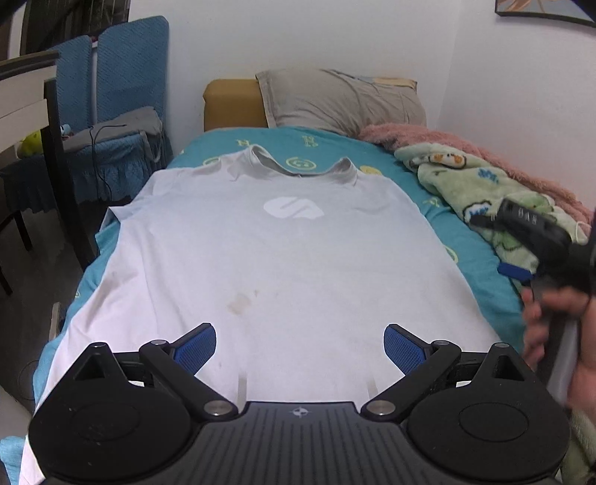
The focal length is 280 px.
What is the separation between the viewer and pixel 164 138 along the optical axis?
1.045 m

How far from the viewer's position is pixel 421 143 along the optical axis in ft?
2.215

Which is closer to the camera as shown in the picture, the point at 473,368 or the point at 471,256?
the point at 473,368

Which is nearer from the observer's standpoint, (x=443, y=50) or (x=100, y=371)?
(x=100, y=371)

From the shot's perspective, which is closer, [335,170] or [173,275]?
[173,275]

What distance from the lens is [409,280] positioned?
347 mm

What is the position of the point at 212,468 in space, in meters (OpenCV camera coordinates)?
(-0.017, 0.039, 0.040)

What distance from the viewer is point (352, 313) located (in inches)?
11.25

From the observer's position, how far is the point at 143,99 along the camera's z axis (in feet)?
3.031

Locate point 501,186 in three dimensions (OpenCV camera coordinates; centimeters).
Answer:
(50.0, -18.6, 54.5)

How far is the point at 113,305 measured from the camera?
253 millimetres

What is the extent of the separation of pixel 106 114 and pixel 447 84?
162.0 cm

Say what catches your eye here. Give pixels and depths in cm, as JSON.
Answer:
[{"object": "chairs", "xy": [112, 71], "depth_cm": 79.1}, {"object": "bed", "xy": [481, 257], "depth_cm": 46.0}, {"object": "shirt", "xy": [276, 261], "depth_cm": 34.1}, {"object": "pillow", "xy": [343, 99], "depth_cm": 88.9}, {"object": "blankets", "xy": [473, 183], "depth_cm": 56.7}]

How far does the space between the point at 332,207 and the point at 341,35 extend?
96.6 centimetres

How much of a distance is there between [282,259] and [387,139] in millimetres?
724

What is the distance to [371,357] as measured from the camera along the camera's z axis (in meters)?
0.243

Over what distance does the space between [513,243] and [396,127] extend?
601 mm

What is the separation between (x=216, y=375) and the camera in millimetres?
221
